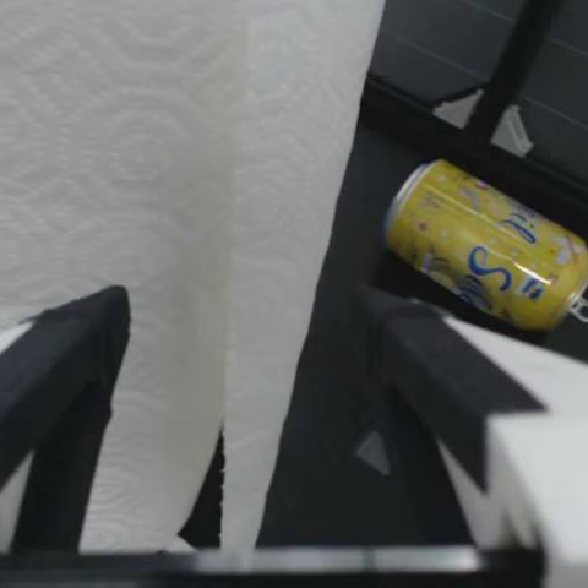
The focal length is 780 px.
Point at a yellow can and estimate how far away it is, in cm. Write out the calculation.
Location: (507, 260)
Edges: (469, 303), (524, 207)
Size in pixels = √((524 − 469)² + (303 − 207)²) = 111 px
True size ≈ 6.4 cm
Distance = focal length × true size ÷ size in pixels = 780 × 6.4 ÷ 111 = 45.0 cm
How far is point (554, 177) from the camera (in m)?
0.602
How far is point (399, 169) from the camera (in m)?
0.587
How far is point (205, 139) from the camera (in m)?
0.187
